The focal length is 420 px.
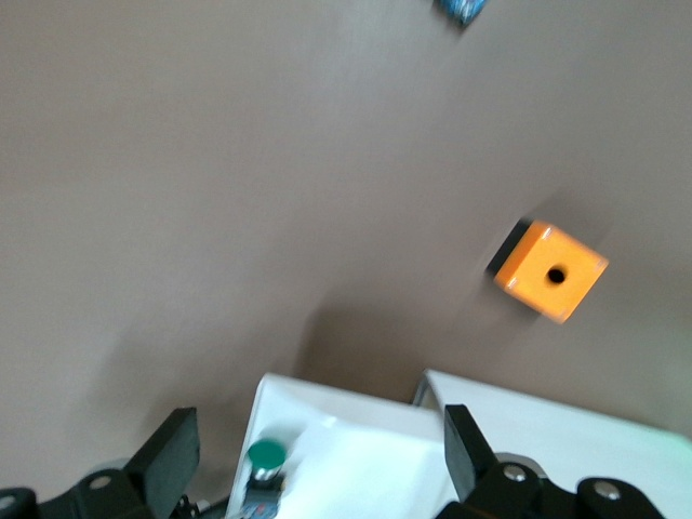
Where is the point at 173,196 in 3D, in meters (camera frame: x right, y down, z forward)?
(-0.190, -0.071, 0.452)

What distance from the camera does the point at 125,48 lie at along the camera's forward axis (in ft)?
1.360

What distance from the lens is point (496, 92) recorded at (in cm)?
43.4

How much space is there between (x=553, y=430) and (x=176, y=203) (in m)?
0.477

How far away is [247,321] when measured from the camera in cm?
49.0

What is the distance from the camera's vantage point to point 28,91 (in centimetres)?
42.2

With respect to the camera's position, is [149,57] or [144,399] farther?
[144,399]

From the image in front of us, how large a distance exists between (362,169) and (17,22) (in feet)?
1.201

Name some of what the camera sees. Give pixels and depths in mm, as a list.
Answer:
- green cap (265, 455): 402 mm

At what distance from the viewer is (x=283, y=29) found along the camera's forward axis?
41.4 centimetres

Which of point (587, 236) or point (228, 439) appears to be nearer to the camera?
point (587, 236)

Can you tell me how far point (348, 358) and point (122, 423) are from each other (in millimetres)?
297

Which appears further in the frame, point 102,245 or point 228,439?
point 228,439

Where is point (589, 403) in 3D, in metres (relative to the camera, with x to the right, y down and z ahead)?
(0.309, 0.183, 0.531)

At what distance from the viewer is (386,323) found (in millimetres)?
495

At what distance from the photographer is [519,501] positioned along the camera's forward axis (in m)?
0.093

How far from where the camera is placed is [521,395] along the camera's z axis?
1.697ft

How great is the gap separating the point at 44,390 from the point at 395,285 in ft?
1.461
